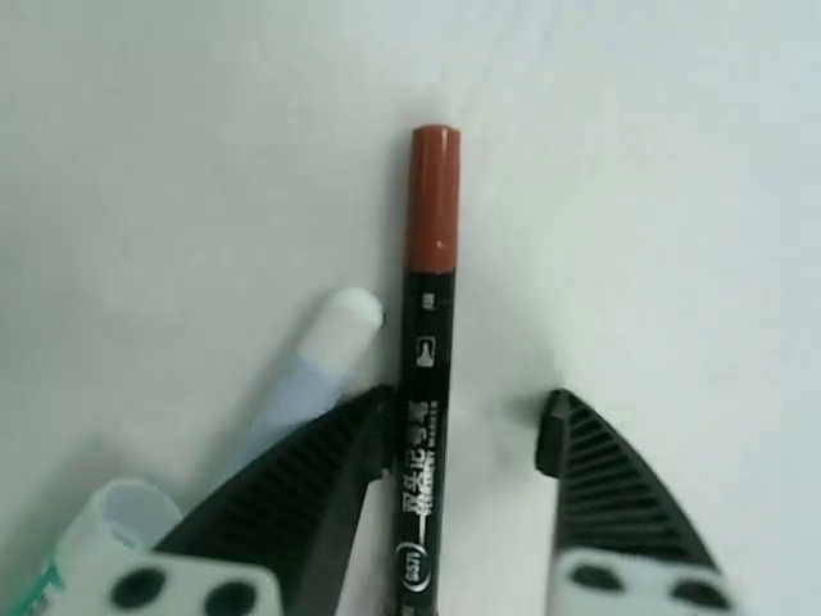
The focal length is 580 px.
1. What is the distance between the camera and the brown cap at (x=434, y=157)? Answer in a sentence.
The brown cap at (x=434, y=157) is at a depth of 119 mm.
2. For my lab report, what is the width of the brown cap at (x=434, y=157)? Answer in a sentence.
Side to side, the width of the brown cap at (x=434, y=157) is about 10 mm.
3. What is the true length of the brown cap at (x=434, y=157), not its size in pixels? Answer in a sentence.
The span of the brown cap at (x=434, y=157) along its longest direction is 30 mm.
